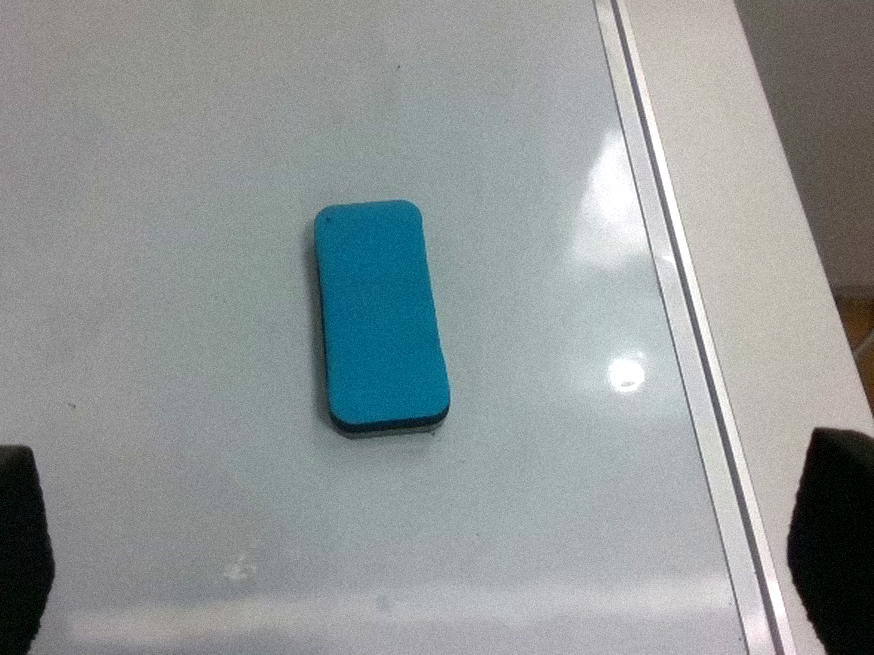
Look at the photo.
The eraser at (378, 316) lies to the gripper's left.
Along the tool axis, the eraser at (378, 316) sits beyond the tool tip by 0.296 m.
